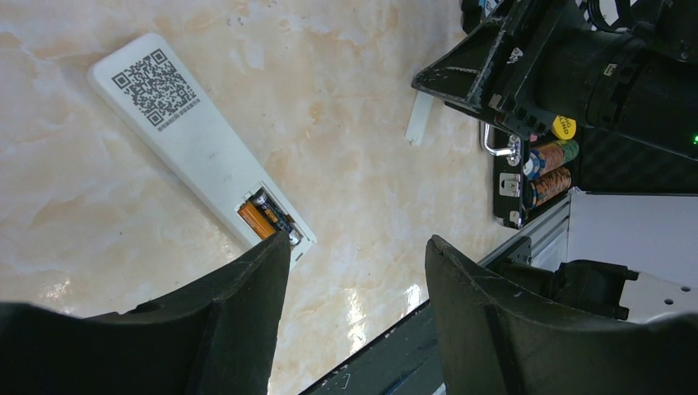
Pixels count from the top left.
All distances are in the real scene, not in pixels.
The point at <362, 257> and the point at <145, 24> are 21.8 centimeters apart.
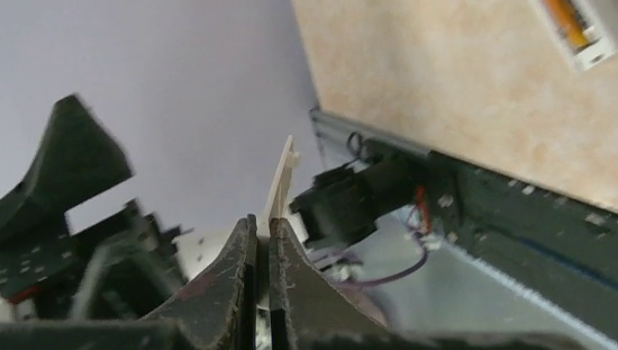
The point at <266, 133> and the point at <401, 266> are 32.2 centimeters apart.
